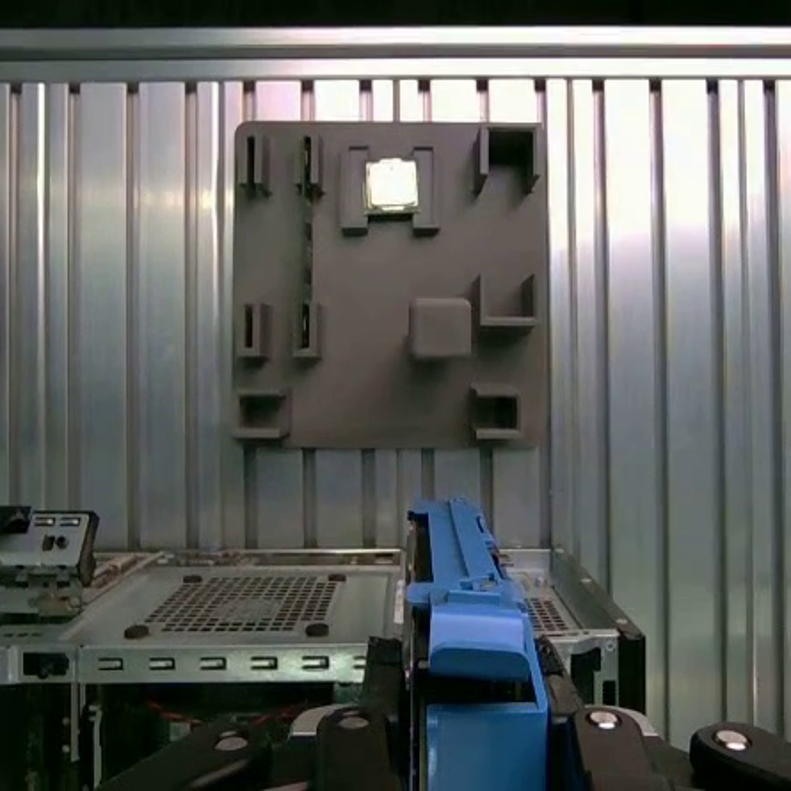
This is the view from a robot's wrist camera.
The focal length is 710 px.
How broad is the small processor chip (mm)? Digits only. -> 32
